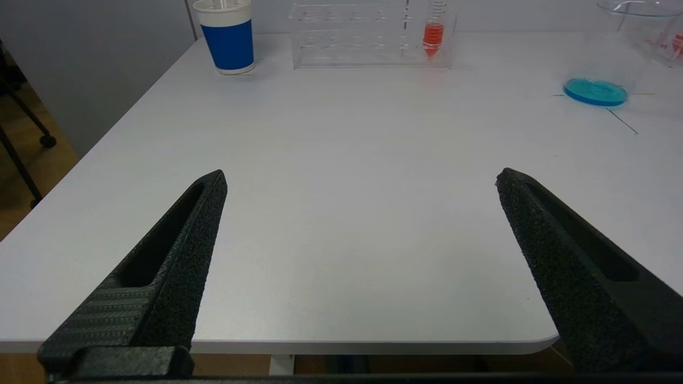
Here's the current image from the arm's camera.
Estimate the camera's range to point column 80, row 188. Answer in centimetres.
Close to 31.9 centimetres.

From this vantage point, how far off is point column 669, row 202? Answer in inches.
11.2 inches from the camera.

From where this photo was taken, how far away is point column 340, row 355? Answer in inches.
8.8 inches or so.

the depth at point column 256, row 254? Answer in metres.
0.256 metres or so.

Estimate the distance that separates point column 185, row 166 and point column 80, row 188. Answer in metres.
It's about 0.095 metres.

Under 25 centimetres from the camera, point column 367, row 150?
No

